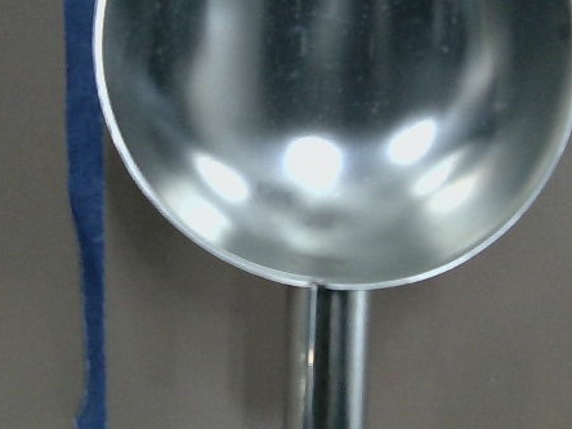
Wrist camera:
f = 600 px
Input: I'm trying to tell which is farther from the camera, the point at (527, 260) or the point at (419, 148).
A: the point at (419, 148)
B: the point at (527, 260)
Output: B
Input: Distance from camera to the point at (245, 183): does it exceed 20 cm?
A: Yes
B: No
Output: B
Input: Quick one: depth of the point at (358, 165)?
A: 14.4 cm
B: 24.0 cm
Output: A
Input: How far off is the point at (247, 190) from whoever took this picture?
A: 7.9 cm
B: 13.9 cm
Output: B
